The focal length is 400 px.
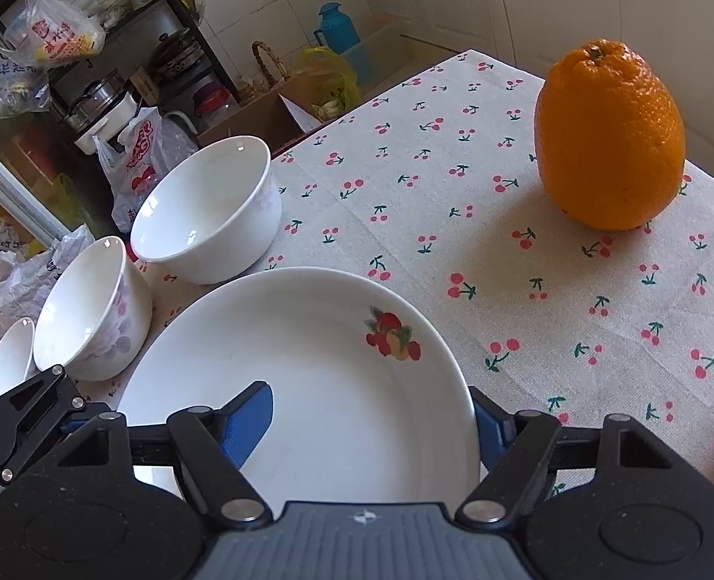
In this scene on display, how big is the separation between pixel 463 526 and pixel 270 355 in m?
0.135

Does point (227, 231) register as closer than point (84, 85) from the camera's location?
Yes

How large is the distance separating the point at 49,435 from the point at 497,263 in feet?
0.843

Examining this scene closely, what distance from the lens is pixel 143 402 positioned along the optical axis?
0.165 metres

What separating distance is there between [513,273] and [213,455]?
16.7cm

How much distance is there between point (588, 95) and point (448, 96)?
0.578ft

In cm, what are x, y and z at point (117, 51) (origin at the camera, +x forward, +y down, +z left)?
(118.4, -92.5, 92.7)

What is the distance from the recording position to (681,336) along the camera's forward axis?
14.2 centimetres

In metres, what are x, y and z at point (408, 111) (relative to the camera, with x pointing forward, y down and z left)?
(0.300, -0.141, -0.040)

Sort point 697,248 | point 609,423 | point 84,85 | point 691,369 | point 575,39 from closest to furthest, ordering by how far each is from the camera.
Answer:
point 609,423
point 691,369
point 697,248
point 575,39
point 84,85

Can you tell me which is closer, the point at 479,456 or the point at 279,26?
the point at 479,456

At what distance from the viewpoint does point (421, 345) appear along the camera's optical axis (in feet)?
0.469

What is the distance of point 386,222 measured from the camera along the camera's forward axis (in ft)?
0.796

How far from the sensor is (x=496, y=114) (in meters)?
0.263

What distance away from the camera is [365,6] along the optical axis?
149.1cm

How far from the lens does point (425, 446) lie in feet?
0.424

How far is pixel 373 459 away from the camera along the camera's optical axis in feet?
0.458

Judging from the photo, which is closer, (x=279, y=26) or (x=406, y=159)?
(x=406, y=159)

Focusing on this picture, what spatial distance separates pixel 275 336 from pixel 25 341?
27.3 centimetres

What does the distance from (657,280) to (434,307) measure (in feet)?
0.379

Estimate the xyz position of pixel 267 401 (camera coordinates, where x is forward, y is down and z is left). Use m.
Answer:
(0.126, 0.036, 0.029)

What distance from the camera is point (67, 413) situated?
0.578 ft

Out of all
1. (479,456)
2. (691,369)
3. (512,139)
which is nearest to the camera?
(479,456)
